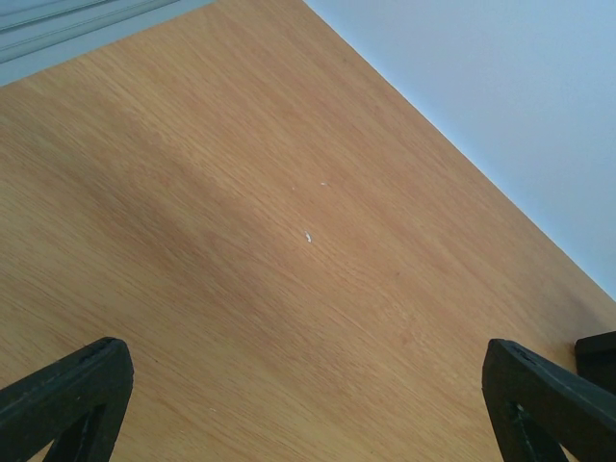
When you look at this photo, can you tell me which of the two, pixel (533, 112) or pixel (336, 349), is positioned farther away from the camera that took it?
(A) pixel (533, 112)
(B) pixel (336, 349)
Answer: (A) pixel (533, 112)
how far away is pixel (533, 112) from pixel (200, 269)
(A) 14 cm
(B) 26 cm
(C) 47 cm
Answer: (C) 47 cm
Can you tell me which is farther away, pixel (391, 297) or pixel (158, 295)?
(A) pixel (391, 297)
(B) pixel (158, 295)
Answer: (A) pixel (391, 297)
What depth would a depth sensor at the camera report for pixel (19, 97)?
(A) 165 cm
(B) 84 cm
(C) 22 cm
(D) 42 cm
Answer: (C) 22 cm
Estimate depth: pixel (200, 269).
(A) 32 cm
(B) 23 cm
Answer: (B) 23 cm
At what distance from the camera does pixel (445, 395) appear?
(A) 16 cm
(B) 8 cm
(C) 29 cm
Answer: (C) 29 cm
